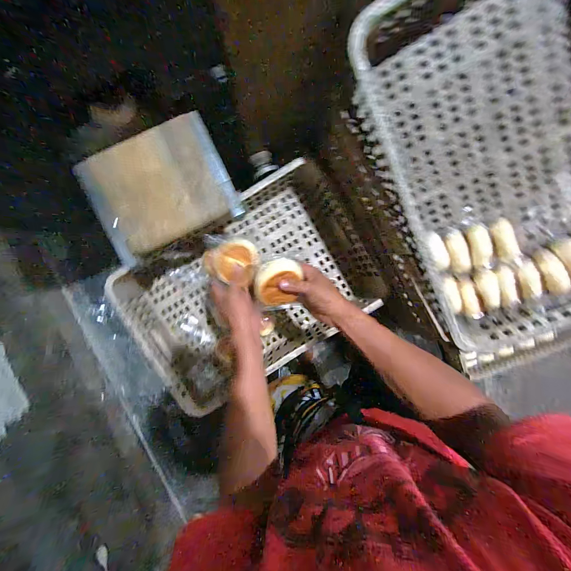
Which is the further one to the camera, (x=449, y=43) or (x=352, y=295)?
(x=352, y=295)

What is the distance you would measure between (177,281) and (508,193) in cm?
82.4

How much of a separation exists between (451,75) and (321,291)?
47.1cm

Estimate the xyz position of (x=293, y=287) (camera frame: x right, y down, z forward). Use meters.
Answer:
(0.014, 0.003, 0.468)

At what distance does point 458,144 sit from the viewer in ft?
1.829

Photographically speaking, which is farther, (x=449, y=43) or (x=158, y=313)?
(x=158, y=313)

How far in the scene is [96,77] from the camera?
464mm

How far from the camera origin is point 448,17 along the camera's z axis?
19.28 inches

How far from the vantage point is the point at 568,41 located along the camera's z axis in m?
0.495

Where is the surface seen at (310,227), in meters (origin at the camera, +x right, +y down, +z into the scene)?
(0.072, -0.170, 0.830)

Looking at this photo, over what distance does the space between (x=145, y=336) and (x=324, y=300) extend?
0.506 meters

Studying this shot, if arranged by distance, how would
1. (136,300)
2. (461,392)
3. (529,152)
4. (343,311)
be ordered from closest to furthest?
(461,392) → (343,311) → (529,152) → (136,300)

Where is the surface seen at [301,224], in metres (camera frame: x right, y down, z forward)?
(0.047, -0.179, 0.828)

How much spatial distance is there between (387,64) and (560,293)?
0.546 meters

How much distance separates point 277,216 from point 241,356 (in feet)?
1.552

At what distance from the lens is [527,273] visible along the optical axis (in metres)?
0.561

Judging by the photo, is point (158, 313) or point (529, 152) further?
point (158, 313)

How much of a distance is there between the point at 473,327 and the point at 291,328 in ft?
1.493

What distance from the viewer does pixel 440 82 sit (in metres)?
0.527

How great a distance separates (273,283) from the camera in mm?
465

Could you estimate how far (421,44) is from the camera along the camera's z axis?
1.670 ft

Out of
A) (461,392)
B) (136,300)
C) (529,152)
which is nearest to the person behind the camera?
(461,392)

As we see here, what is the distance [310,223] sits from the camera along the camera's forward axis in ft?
2.716
